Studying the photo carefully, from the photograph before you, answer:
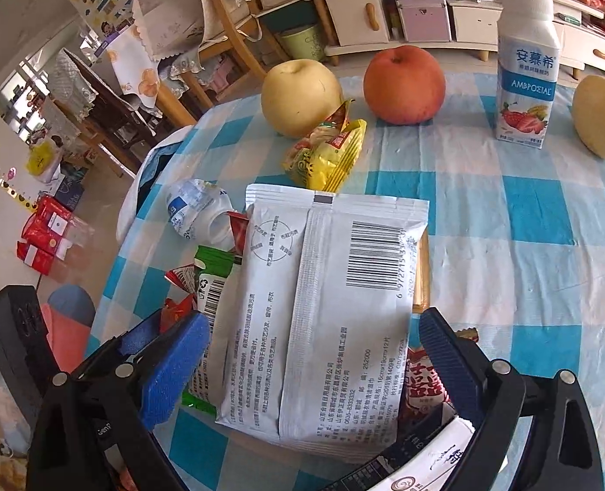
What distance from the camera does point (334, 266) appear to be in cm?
12.0

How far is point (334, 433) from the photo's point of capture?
0.104 meters

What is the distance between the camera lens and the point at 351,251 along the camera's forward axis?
0.396 ft

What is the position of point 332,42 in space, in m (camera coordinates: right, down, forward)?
(0.137, -1.012, 1.051)

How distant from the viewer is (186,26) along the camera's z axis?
2.912 feet

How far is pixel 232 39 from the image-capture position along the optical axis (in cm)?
93.3

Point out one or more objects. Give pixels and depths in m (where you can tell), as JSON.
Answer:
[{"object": "red apple", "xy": [404, 83], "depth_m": 0.174}, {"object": "smooth yellow pear", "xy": [300, 96], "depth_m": 0.206}, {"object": "white yogurt bottle", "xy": [526, 68]}, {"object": "big flat white pouch", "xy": [328, 312], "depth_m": 0.115}]

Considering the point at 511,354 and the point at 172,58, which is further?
the point at 172,58

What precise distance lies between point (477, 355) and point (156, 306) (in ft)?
0.863

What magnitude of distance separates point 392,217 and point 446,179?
92 millimetres

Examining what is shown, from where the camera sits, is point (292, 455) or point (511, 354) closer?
point (511, 354)

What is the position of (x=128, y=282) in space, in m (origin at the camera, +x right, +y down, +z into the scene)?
(-0.210, 0.045, 0.272)

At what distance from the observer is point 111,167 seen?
1.677m

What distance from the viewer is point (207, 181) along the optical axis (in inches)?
10.42

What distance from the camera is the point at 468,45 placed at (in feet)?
2.469

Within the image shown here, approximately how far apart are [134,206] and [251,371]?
34.3cm

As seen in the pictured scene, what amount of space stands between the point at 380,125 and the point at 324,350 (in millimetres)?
207
